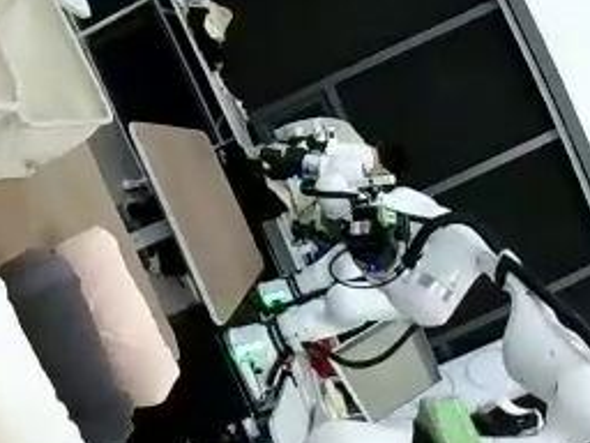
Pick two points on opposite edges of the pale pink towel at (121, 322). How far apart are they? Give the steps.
Actual size ≈ 21.0 cm
Edges: (79, 236), (160, 399)
Apparent size = √((160 - 79)² + (399 - 236)²) = 182 px
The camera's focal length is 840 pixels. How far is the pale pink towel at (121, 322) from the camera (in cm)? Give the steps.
Depth = focal length × actual size / apparent size = 840 × 21.0 / 182 = 96.9 cm
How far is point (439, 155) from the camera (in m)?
4.204
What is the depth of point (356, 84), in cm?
427.4
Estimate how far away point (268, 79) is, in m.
4.377
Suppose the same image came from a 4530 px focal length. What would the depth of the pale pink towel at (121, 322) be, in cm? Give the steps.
Depth = focal length × actual size / apparent size = 4530 × 21.0 / 182 = 522.7 cm
